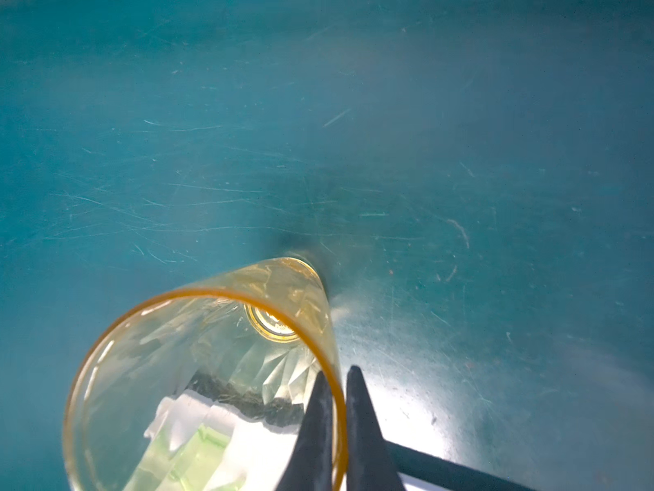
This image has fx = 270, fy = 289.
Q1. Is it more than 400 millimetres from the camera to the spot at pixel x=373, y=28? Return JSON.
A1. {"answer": false}

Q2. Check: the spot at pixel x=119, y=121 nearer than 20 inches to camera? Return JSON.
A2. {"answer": true}

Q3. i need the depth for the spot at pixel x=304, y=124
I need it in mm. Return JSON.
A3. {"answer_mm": 212}

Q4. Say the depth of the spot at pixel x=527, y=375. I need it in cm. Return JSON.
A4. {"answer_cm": 18.1}

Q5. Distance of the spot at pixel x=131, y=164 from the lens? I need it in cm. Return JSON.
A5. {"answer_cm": 26.0}

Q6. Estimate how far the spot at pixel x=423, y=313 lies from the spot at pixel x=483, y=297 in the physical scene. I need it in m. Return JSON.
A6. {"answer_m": 0.040}

